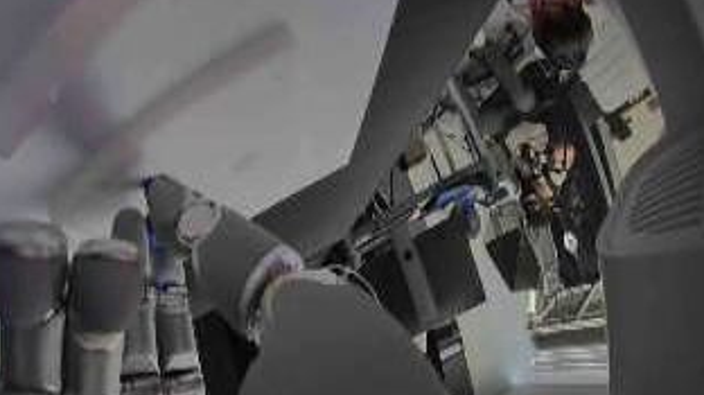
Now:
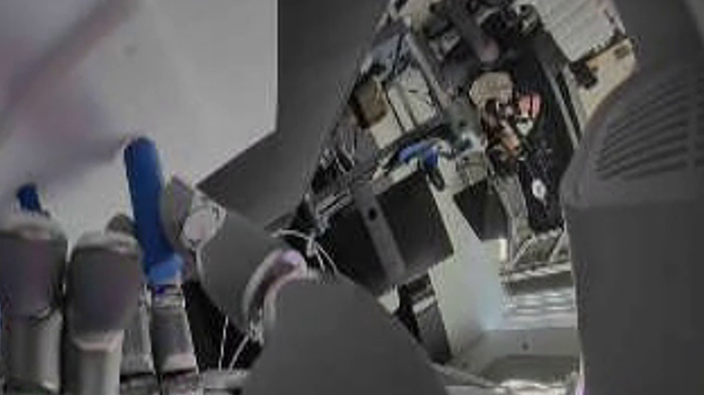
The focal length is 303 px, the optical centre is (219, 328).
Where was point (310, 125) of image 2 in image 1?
[373, 164]
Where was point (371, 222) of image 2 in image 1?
[406, 263]
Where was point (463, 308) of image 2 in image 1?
[490, 358]
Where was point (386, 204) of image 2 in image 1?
[422, 247]
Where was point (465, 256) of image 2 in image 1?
[495, 305]
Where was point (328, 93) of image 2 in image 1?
[398, 135]
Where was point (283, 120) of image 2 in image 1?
[355, 156]
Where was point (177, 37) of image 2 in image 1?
[305, 70]
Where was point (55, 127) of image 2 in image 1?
[191, 126]
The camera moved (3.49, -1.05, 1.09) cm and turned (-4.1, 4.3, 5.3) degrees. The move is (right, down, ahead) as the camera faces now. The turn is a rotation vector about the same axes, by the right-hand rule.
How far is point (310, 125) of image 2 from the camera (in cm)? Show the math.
In image 1: (373, 164)
Lens distortion: too large to triangulate
Depth by eye ≈ 24.7 cm
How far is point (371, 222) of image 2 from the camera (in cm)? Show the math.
In image 1: (406, 263)
Lens distortion: too large to triangulate
Depth by eye ≈ 103.1 cm
